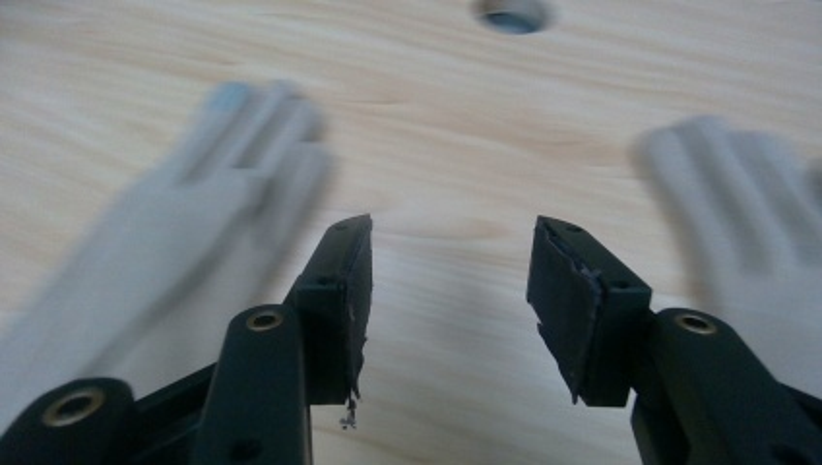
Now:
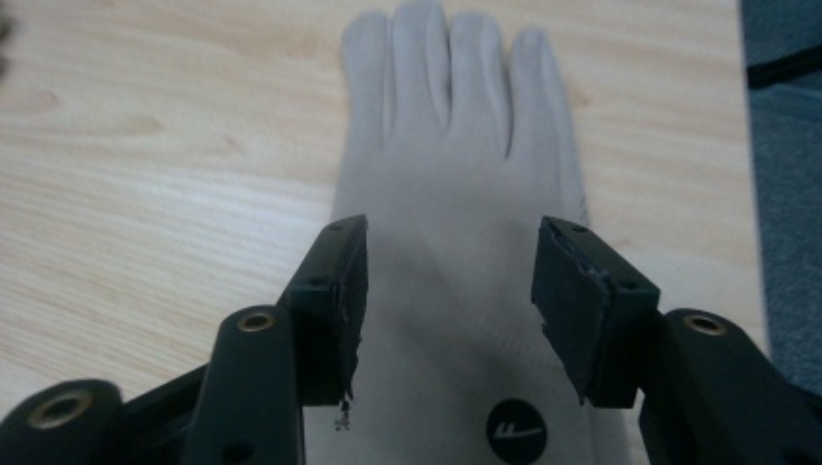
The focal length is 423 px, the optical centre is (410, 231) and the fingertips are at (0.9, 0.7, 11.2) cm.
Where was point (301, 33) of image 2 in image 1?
[590, 140]
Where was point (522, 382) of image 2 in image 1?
out of view
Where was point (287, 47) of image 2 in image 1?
[584, 153]
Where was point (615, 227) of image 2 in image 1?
out of view
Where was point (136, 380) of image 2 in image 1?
out of view
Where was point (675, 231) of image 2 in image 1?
out of view
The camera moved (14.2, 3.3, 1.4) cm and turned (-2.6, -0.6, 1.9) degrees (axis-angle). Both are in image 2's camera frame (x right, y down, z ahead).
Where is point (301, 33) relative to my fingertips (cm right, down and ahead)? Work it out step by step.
Same point in image 1: (590, 140)
Lens distortion: small
Corrected for the turn = (590, 140) rotated by (2.6, 0.6, -1.9) degrees = (594, 113)
Parallax in x = 594 − 301 = 293 px
Pixels from centre = 594 − 410 = 184 px
Depth = (focal length × move right − pixels from centre × move ahead) ÷ parallax = (423 × 14.2 − 184 × 1.4) ÷ 293 = (6006.6 − 257.6) ÷ 293 = 5749 ÷ 293 = 19.6 cm
Right of the camera = (x − centre x) × depth ÷ focal length = (301 − 410) × 19.6 ÷ 423 = -5.1 cm
Down from the camera = (y − centre y) × depth ÷ focal length = (33 − 231) × 19.6 ÷ 423 = -9.2 cm
Offset = (right, down, depth) − fingertips = (-5.1, -9.2, 19.6) − (0.9, 0.7, 11.2) = (-6.0, -9.9, 8.4) cm
If I closed now, would that point be between the fingertips? no
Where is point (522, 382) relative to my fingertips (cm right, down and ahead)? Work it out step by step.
Same point in image 1: out of view, so can't triangulate
Estimated depth ≈ 10.0 cm
Right of the camera = (x − centre x) × depth ÷ focal length = (522 − 410) × 10.0 ÷ 423 = 2.6 cm
Down from the camera = (y − centre y) × depth ÷ focal length = (382 − 231) × 10.0 ÷ 423 = 3.6 cm
Offset = (right, down, depth) − fingertips = (2.6, 3.6, 10.0) − (0.9, 0.7, 11.2) = (1.7, 2.9, -1.2) cm
If I closed now, would that point be between the fingertips? no
